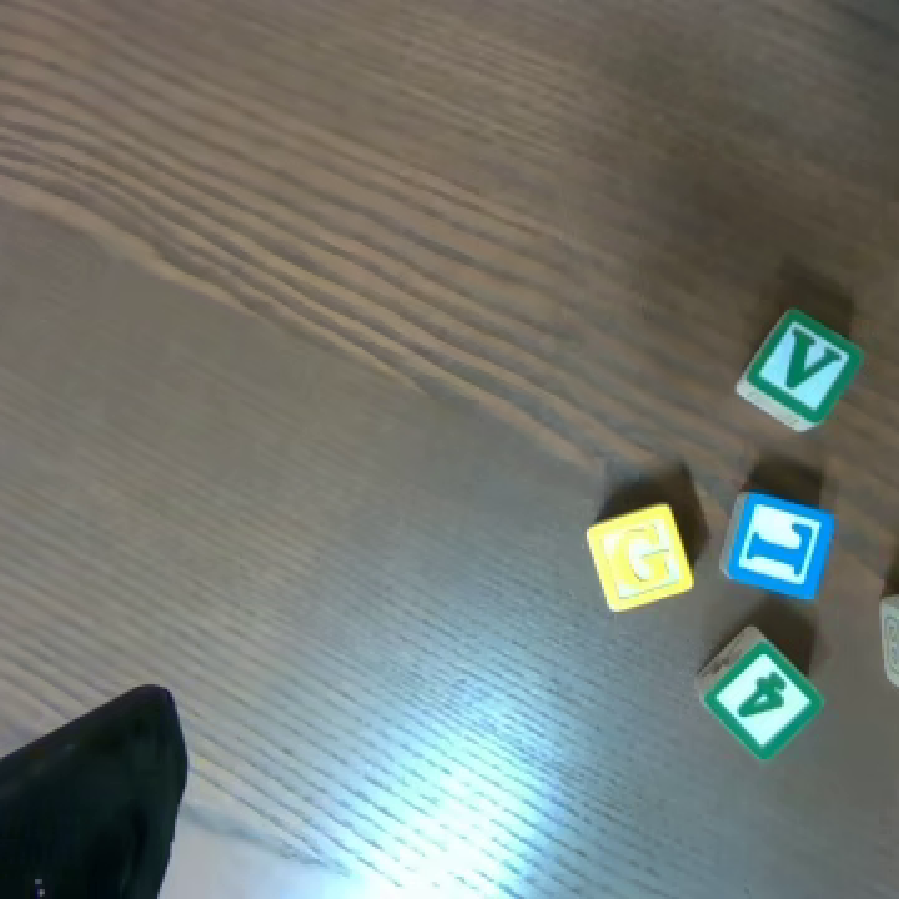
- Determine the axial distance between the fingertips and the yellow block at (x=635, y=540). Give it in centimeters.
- around 16.4 cm
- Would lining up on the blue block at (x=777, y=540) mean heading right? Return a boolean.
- true
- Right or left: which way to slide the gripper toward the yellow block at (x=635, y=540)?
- right
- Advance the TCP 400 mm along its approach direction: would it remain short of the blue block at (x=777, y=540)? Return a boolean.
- false
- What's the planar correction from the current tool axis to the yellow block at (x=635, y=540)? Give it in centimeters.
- right by 2.4 cm, down by 7.7 cm
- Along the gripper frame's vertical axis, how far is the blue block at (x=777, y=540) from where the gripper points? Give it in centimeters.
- down by 7.4 cm
